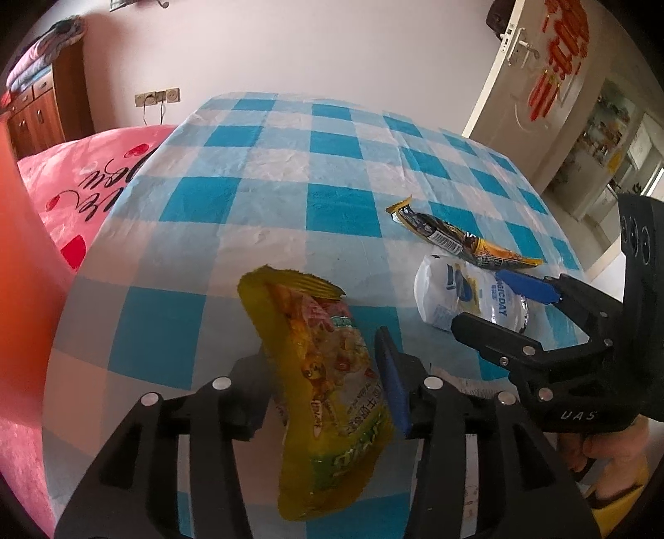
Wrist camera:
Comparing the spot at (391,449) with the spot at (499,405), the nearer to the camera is the spot at (499,405).
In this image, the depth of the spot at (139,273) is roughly 131 mm.
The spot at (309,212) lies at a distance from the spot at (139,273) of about 130 mm.
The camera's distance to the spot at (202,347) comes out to 118 mm.
